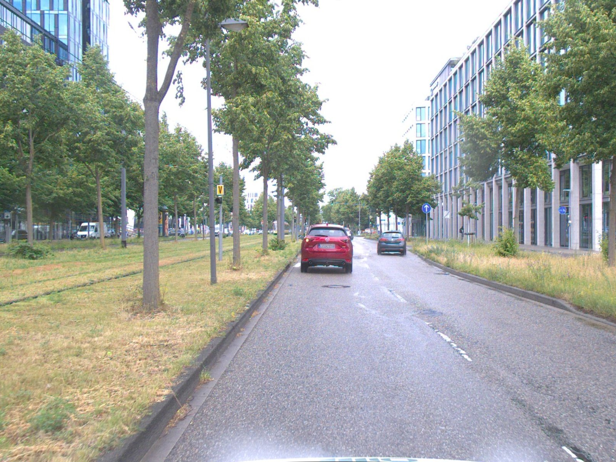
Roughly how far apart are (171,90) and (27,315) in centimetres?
436

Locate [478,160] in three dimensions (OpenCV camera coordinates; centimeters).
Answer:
(831, -329, 2998)

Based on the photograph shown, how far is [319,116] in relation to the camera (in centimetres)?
2996

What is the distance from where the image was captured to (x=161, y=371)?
596 cm

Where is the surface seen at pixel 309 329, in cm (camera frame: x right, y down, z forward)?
(3, 144, 952)

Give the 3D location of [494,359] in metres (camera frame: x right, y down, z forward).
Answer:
(2.28, 1.49, 7.50)

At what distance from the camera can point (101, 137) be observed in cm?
3656

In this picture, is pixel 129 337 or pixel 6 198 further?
pixel 6 198

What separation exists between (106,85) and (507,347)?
121 feet

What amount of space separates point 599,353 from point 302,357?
12.5ft

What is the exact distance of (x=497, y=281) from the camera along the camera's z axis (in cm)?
1726

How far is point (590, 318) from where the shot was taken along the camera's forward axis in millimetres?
10759

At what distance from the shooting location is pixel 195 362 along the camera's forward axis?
6.28 metres

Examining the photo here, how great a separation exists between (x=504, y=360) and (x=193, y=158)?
54.1 meters

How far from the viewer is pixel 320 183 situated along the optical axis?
70.5 m

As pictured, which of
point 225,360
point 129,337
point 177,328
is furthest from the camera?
point 177,328

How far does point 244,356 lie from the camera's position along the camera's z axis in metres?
7.60

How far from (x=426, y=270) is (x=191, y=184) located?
4694 cm

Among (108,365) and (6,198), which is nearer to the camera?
(108,365)

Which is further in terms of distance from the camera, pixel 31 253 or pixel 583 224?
pixel 583 224

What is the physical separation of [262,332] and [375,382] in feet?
10.9

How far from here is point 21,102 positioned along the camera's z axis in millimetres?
30607

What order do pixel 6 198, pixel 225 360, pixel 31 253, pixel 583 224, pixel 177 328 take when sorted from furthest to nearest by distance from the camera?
pixel 583 224, pixel 6 198, pixel 31 253, pixel 177 328, pixel 225 360
